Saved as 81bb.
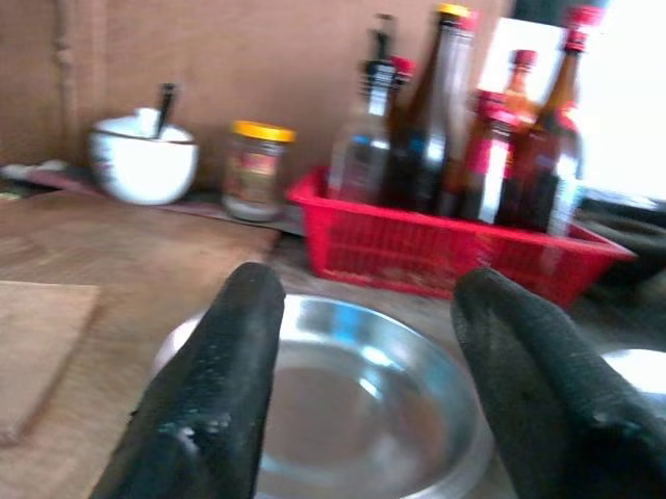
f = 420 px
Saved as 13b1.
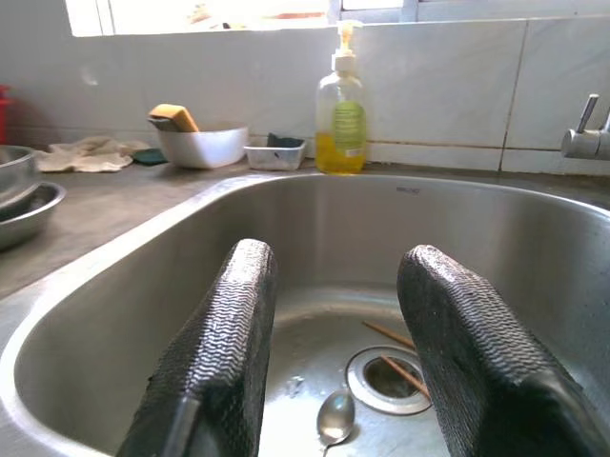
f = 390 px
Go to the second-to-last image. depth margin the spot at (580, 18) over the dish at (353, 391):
13.3 cm
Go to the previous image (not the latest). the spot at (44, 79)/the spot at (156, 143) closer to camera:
The spot at (156, 143)
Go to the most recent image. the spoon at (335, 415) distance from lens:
37.0 cm
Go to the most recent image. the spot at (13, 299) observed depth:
23.3 cm
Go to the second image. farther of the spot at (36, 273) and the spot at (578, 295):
The spot at (578, 295)
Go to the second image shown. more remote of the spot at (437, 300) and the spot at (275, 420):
The spot at (275, 420)
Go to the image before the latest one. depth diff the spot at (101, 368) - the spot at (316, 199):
-14.8 cm
